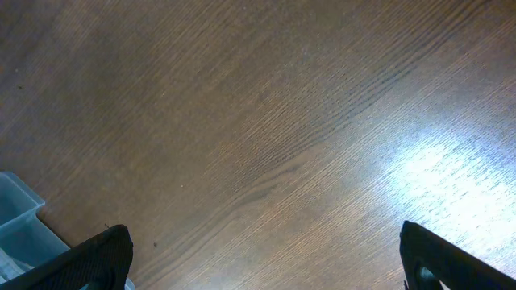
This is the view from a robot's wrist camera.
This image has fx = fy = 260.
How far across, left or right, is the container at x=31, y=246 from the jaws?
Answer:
Left 29.2 cm
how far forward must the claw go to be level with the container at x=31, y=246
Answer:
17.7 cm
